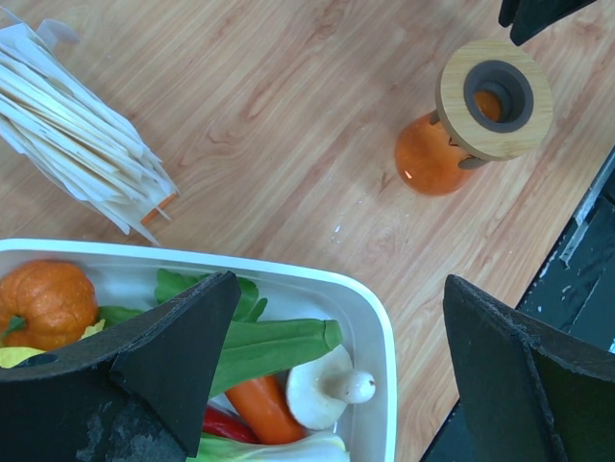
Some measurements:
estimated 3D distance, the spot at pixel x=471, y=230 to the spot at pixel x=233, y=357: 29 centimetres.
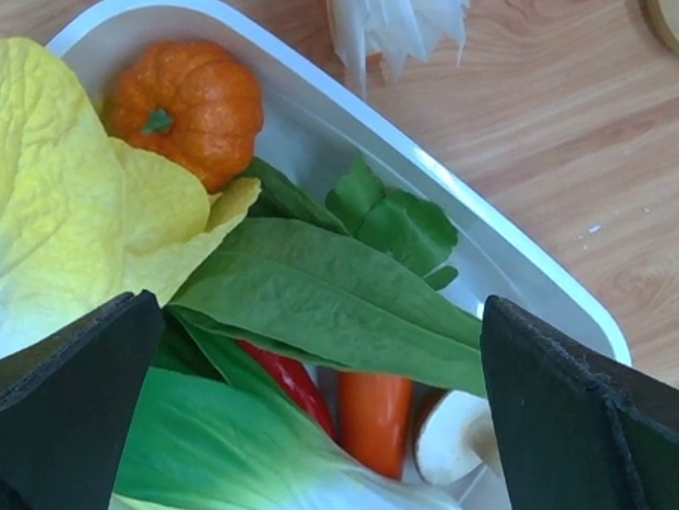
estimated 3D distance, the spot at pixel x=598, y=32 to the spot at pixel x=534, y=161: 9 centimetres.
